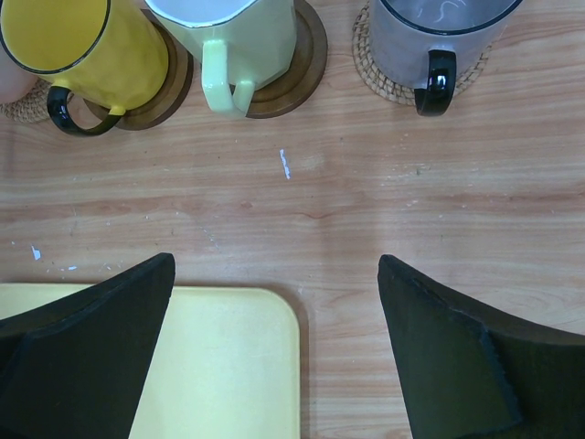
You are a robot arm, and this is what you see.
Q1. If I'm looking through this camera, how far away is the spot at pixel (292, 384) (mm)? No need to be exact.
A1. 282 mm.

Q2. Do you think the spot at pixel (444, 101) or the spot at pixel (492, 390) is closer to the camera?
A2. The spot at pixel (492, 390).

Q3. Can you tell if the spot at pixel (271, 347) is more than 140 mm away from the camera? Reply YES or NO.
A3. YES.

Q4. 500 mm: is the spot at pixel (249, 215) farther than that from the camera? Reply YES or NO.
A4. NO.

